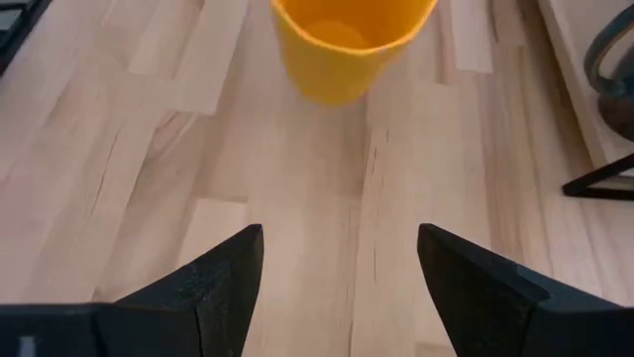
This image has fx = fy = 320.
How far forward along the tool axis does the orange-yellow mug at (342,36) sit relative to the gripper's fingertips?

144 millimetres

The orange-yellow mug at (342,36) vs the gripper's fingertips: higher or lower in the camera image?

higher

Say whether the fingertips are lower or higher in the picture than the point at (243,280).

higher

